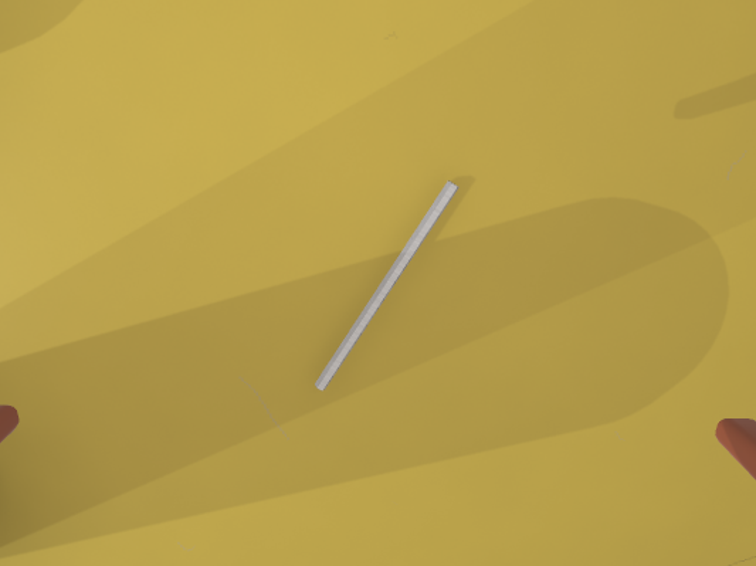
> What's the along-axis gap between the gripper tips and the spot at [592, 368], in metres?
0.091
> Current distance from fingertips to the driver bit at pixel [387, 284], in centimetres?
8.2
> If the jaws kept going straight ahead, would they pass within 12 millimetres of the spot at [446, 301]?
no
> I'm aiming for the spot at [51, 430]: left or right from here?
left
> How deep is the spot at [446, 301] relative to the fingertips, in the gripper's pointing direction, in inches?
3.4
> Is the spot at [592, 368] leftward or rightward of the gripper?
right
